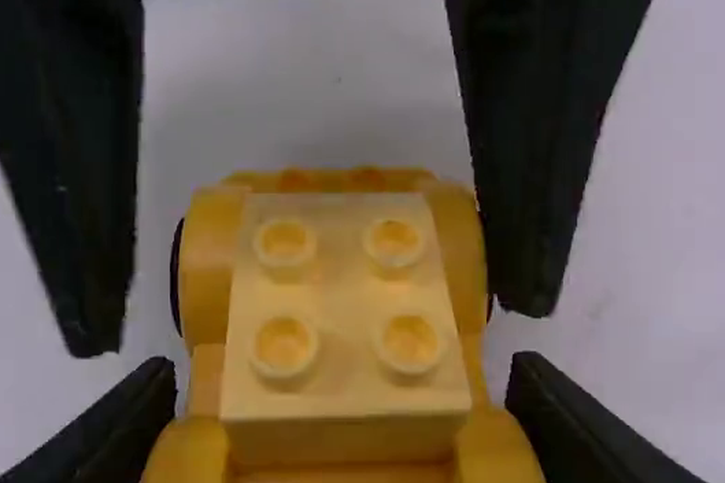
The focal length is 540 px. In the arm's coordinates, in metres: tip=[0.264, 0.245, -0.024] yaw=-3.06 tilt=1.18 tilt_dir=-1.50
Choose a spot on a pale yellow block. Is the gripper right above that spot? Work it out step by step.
Pale yellow block: at (330, 404)
Where the gripper would land: (349, 387)
Error right in the image ≈ -0.002 m
Error up in the image ≈ -0.011 m
Image right, in the arm's axes = (cos(yaw), sin(yaw)) = (cos(-3.06), sin(-3.06)) = (-0.997, -0.082)
Image up, in the arm's axes = (-sin(yaw), cos(yaw)) = (0.082, -0.997)
Move = error right × image right + error up × image up = -0.002 × (-0.997, -0.082) + (-0.011) × (0.082, -0.997) = (0.001, 0.011) m
Target = tip + move = (0.264, 0.245) + (0.001, 0.011) = (0.265, 0.256) m
Distance to move = √(0.001² + 0.011²) = 0.011 m
Lined up (within 0.02 m)? 0.011 < 0.02, so yes
